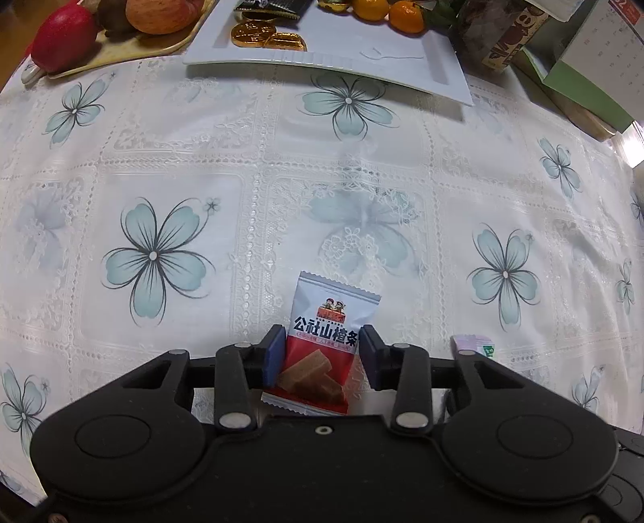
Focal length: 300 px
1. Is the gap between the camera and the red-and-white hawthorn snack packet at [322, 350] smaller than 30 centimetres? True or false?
True
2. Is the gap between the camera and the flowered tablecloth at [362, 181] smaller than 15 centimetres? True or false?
False
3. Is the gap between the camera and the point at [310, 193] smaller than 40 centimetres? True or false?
True
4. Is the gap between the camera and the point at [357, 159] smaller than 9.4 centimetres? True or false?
False
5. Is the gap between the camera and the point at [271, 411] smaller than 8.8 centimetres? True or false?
False
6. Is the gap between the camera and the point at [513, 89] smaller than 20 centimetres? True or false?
False
